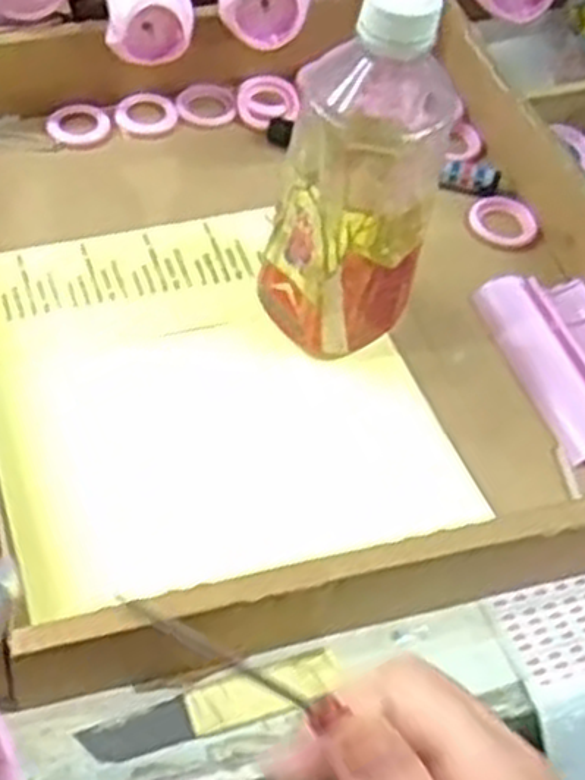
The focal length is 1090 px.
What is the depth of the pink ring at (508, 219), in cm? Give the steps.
Edge pixels: (466, 223), (540, 223)
True span ≈ 4.2 cm
Span in pixels = 540 − 466 = 74 px
Depth = focal length × true span / span in pixels = 1090 × 4.2 / 74 = 61.9 cm
